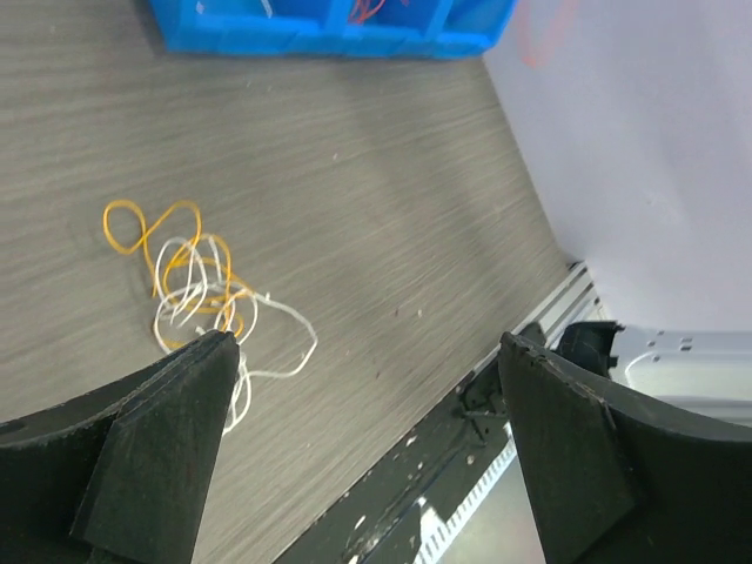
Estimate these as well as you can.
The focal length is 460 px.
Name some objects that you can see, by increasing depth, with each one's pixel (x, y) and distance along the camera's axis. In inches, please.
1. white string: [176, 308]; 13.8 in
2. orange string: [216, 304]; 14.7 in
3. blue plastic bin: [407, 28]; 20.0 in
4. orange string: [554, 35]; 26.9 in

